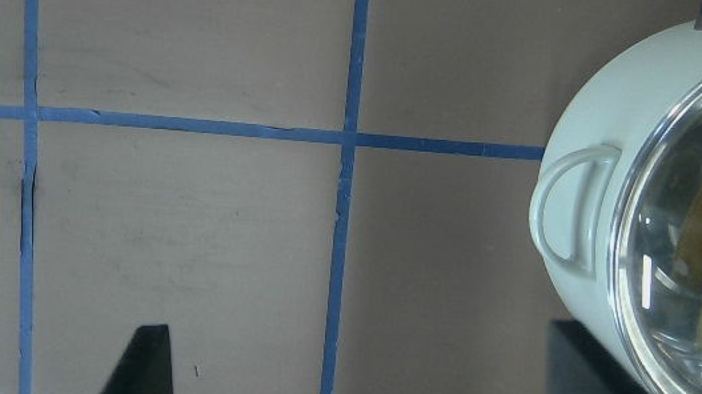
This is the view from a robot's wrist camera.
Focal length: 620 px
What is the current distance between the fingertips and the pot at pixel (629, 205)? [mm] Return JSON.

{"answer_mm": 212}

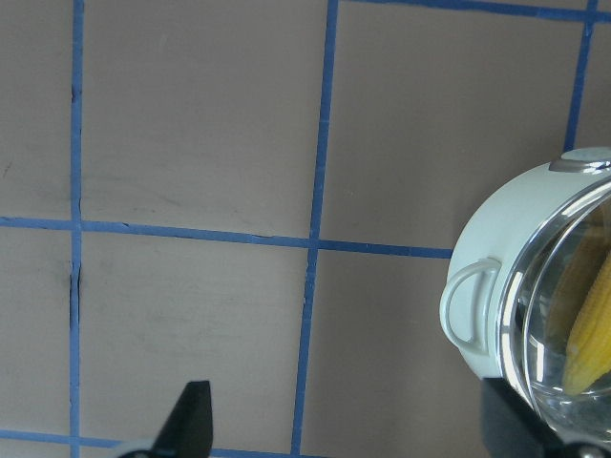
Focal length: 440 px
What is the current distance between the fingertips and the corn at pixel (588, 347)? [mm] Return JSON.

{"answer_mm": 318}

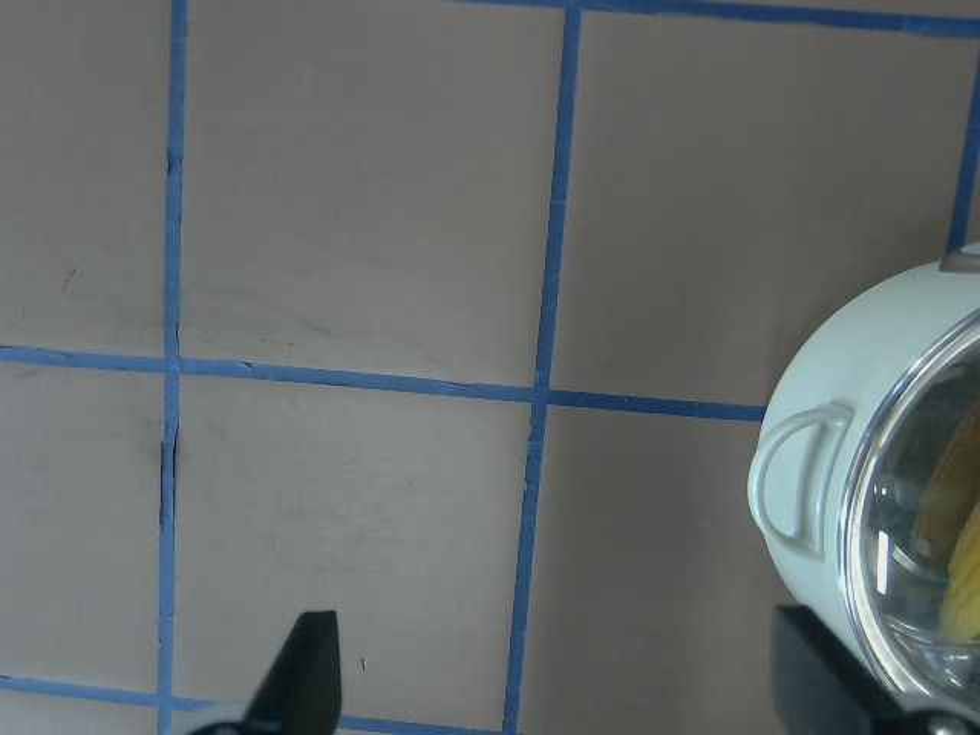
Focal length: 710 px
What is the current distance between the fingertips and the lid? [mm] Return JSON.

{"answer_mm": 328}

